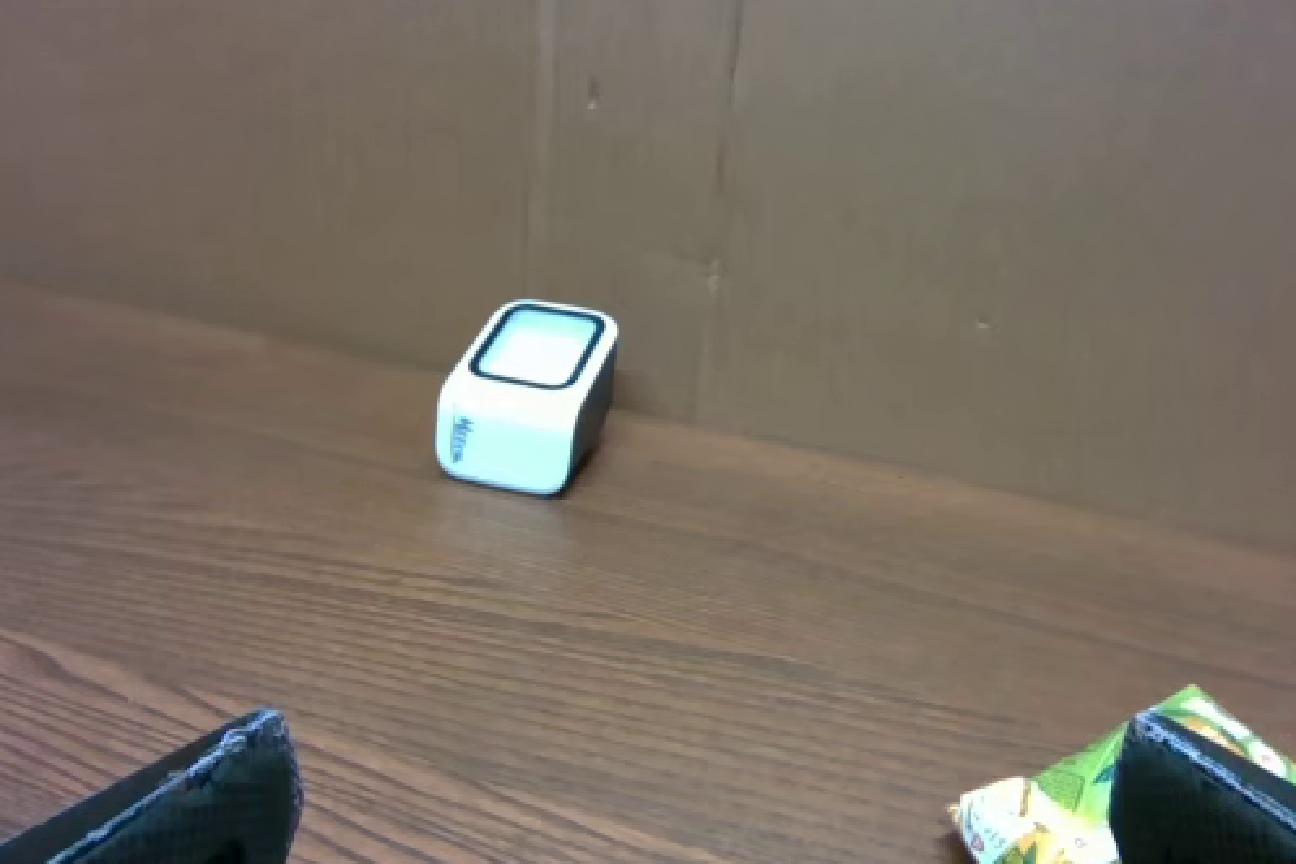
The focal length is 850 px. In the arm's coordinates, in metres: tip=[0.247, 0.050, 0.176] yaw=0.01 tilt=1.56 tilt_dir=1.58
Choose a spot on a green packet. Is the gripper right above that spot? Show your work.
Green packet: at (1034, 831)
Going straight down, the gripper lands: below the image
Gap right in the image ≈ 0.127 m
Gap up in the image ≈ 0.126 m
Image right, in the arm's axes = (cos(yaw), sin(yaw)) = (cos(0.01), sin(0.01)) = (1.000, 0.010)
Image up, in the arm's axes = (-sin(yaw), cos(yaw)) = (-0.010, 1.000)
Move = gap right × image right + gap up × image up = 0.127 × (1.000, 0.010) + 0.126 × (-0.010, 1.000) = (0.126, 0.127) m
New position = tip + move = (0.247, 0.050) + (0.126, 0.127) = (0.373, 0.177) m
Length of the move = √(0.126² + 0.127²) = 0.179 m
Lined up (within 0.02 m)? 0.179 ≥ 0.02, so no
